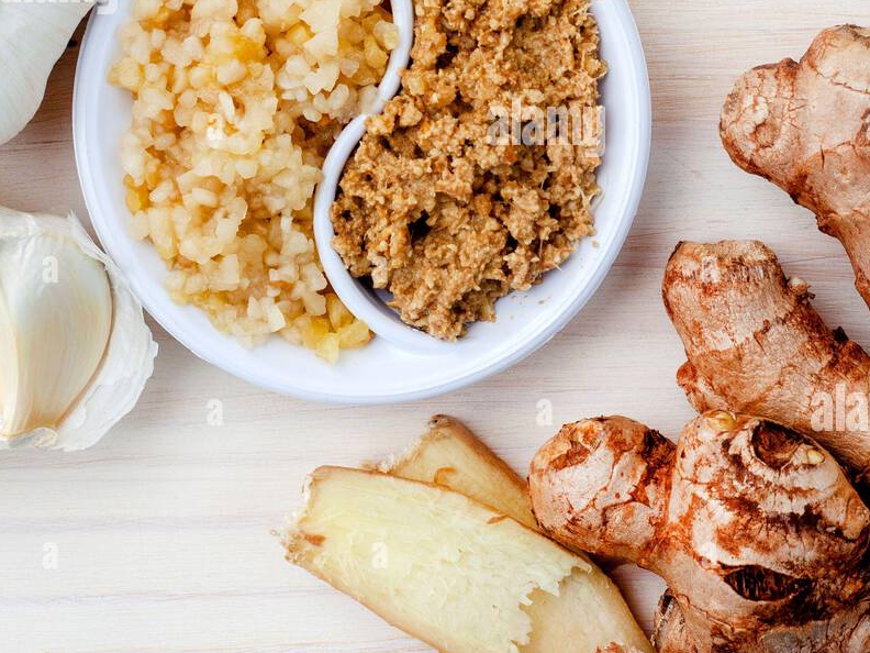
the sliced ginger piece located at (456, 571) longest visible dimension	5.2 cm.
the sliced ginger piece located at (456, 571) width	2.1 cm.
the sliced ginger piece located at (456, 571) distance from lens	23.6 cm.
